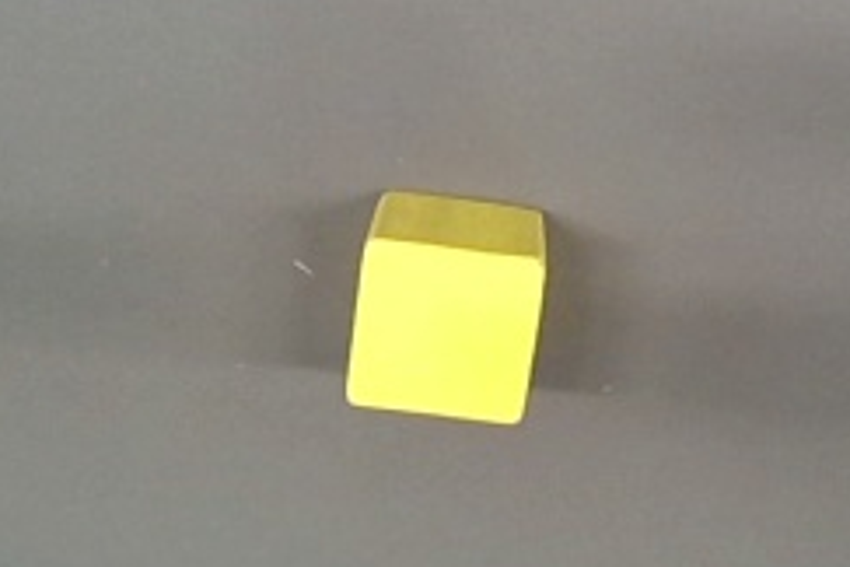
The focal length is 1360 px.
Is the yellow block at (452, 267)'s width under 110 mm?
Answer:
Yes
